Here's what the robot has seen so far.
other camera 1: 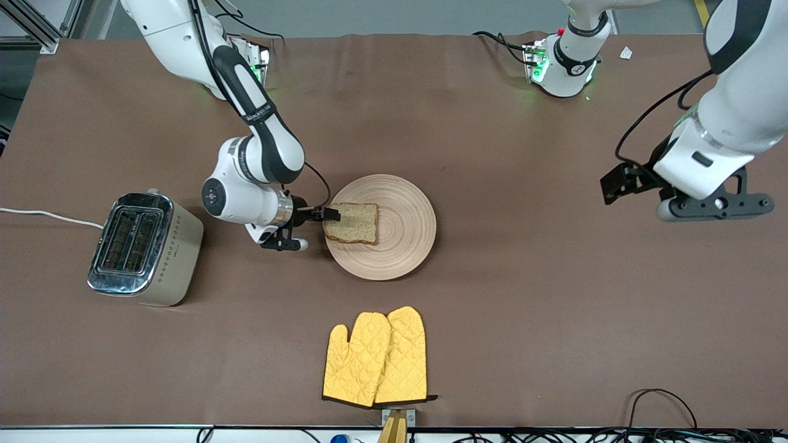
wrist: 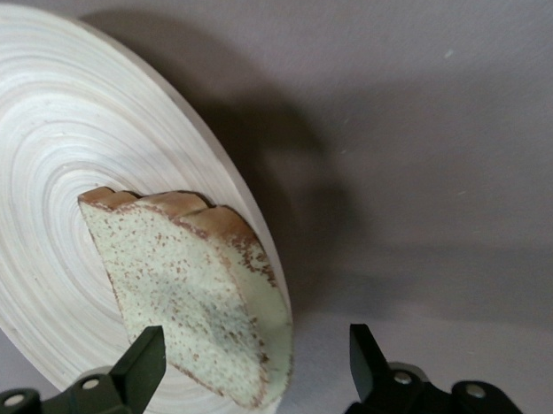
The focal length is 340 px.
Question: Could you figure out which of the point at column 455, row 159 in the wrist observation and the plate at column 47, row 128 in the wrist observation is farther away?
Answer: plate at column 47, row 128 in the wrist observation

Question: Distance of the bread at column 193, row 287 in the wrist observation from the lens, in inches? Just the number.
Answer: 6.6

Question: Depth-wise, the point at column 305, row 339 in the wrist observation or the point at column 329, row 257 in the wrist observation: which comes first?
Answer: point at column 329, row 257 in the wrist observation

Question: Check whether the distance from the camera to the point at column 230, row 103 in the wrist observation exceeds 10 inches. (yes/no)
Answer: No.

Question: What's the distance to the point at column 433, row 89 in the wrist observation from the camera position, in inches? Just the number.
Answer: 5.4

